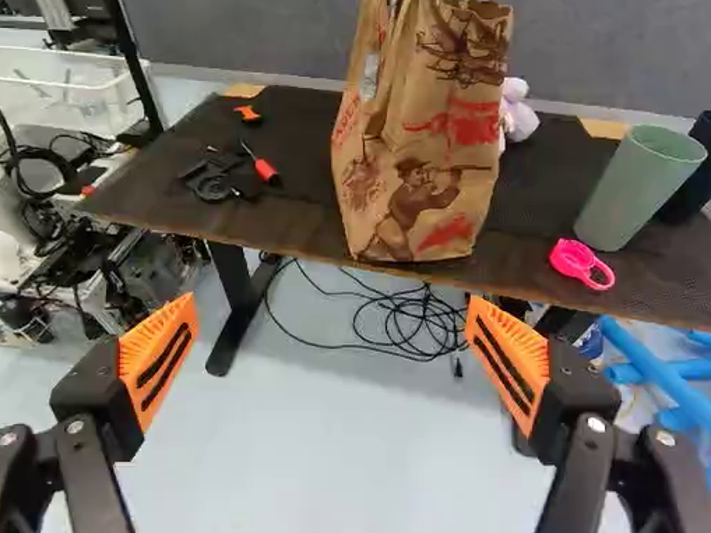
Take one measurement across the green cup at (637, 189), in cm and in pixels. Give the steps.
True size ~ 8.4 cm
Edges: (608, 163), (658, 208)
Size in the image = sqrt((658 - 608)**2 + (208 - 163)**2) = 67 px
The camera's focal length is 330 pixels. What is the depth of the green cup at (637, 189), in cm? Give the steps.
Depth = focal length * true size / size in the image = 330 * 8.4 / 67 = 41.4 cm
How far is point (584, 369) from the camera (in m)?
0.125
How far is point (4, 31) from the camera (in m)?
3.919
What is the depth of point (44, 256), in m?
0.742
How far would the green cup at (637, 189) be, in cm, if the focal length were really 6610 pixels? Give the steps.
Depth = focal length * true size / size in the image = 6610 * 8.4 / 67 = 828.7 cm
